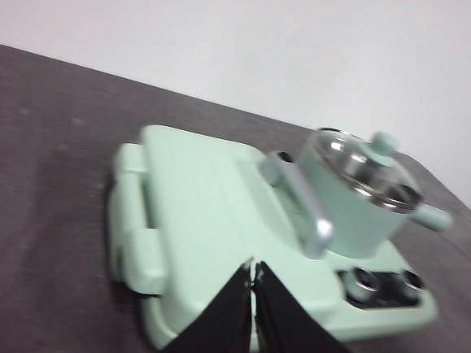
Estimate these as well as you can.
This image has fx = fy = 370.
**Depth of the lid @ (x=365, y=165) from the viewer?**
0.441 m.

